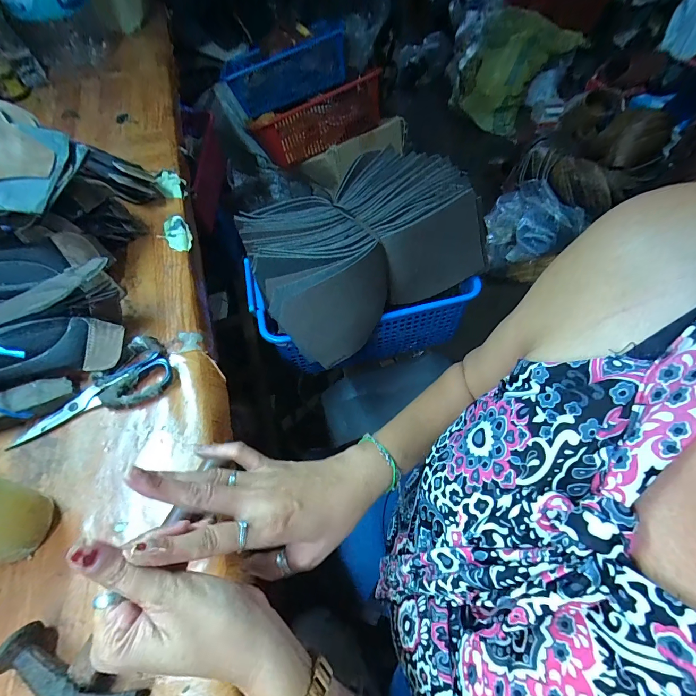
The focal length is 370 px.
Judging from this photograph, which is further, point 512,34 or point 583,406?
point 512,34

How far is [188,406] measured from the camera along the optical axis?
0.43 metres

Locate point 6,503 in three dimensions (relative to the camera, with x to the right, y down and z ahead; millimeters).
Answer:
(-290, 132, 311)

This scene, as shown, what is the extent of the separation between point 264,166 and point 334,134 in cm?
34.5

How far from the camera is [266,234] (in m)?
0.68

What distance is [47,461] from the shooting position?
0.40 m

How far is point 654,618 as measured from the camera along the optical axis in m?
0.14

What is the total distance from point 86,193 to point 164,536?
0.54 meters

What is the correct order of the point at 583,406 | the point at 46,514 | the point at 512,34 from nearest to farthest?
1. the point at 583,406
2. the point at 46,514
3. the point at 512,34

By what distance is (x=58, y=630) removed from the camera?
31.1cm

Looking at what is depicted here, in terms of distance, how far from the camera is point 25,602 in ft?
1.06

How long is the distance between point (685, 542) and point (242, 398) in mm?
1096

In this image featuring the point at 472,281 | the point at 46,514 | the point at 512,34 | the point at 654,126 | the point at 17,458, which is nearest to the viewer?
the point at 46,514

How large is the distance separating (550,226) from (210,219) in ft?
4.13

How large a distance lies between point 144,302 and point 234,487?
36.9cm

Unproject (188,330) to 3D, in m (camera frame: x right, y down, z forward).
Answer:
(-0.217, -0.024, 0.497)

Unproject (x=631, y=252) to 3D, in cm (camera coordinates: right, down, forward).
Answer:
(14.9, -5.0, 19.2)

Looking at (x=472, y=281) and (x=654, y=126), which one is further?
(x=654, y=126)

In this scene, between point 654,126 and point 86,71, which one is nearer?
point 86,71

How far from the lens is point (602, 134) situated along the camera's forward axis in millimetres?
1427

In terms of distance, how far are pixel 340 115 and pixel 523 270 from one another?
3.180 feet

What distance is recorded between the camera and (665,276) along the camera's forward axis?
179 mm

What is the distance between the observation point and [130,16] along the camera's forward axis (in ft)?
3.96
